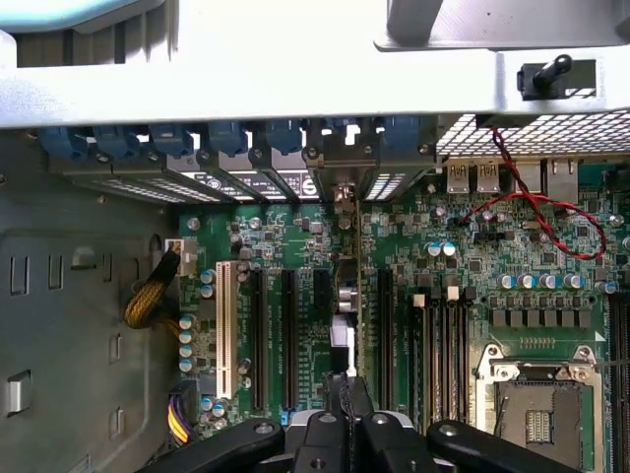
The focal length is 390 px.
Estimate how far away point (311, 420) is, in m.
0.108
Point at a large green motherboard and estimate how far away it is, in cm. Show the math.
Pixel: (469, 300)
Edge pixels: (181, 292), (610, 328)
Size in pixels = √((610 - 181)² + (328 - 292)²) = 431 px
Physical size ≈ 27.6 cm
Distance = focal length · physical size / size in pixels = 390 · 27.6 / 431 = 25.0 cm
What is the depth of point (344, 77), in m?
0.102
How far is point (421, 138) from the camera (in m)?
0.141
